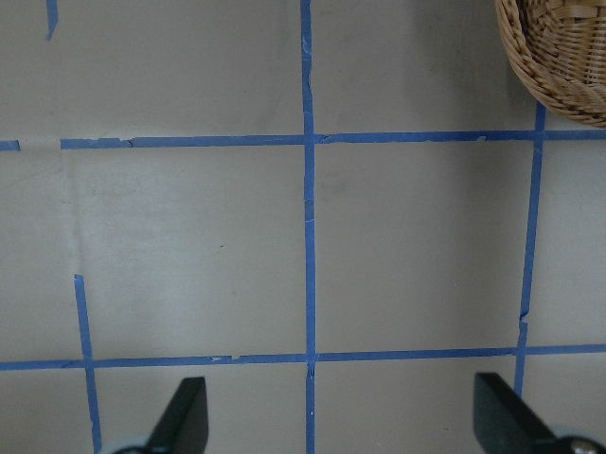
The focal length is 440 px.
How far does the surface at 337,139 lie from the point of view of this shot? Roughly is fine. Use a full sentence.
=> The camera sees the surface at 337,139 at a depth of 44 centimeters.
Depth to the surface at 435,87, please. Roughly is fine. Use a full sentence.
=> In camera coordinates, the surface at 435,87 has a depth of 43 centimeters.
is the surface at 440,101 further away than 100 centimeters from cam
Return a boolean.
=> false
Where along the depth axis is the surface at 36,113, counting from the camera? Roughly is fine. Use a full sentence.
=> The range from the camera to the surface at 36,113 is 43 centimeters.
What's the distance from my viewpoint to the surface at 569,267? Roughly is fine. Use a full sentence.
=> The camera is separated from the surface at 569,267 by 47 centimeters.
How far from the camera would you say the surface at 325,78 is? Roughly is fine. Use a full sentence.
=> From the viewpoint of this photo, the surface at 325,78 is 43 centimeters away.
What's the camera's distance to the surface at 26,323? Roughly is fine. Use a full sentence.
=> Along the camera's viewing axis, the surface at 26,323 is 47 centimeters out.
